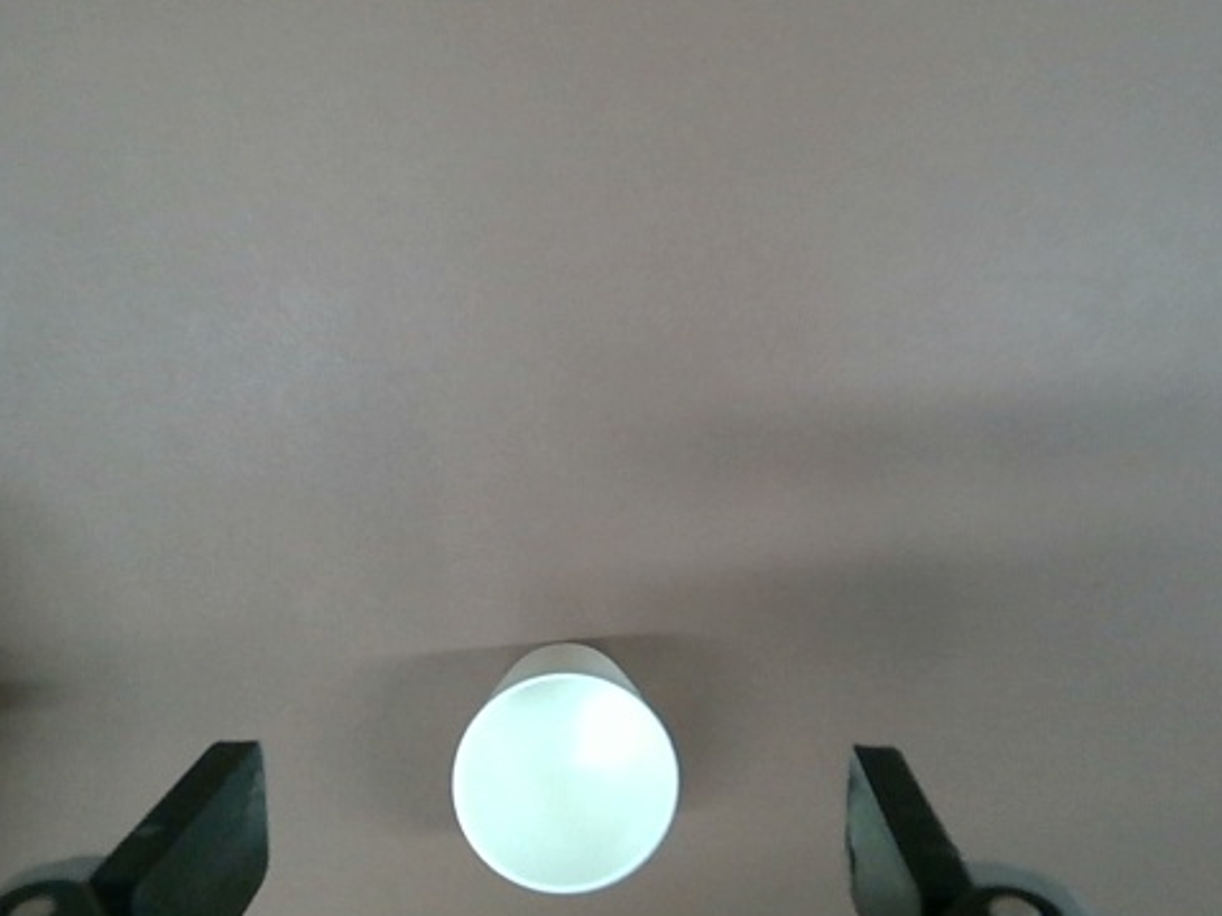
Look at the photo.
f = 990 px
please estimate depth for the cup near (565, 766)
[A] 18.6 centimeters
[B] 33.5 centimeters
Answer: B
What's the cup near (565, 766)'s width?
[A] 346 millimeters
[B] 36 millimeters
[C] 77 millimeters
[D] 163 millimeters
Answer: C
